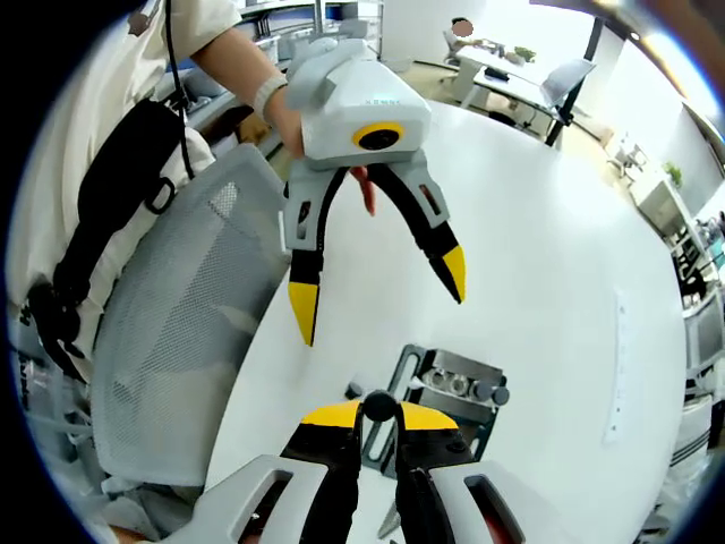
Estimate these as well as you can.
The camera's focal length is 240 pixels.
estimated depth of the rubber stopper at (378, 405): 11.8 cm.
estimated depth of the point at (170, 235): 19.7 cm.
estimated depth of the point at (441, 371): 21.6 cm.
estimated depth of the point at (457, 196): 36.9 cm.
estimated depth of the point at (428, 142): 43.5 cm.
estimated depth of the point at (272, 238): 31.5 cm.
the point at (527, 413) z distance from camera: 23.7 cm.
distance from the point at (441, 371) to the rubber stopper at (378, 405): 11.7 cm.
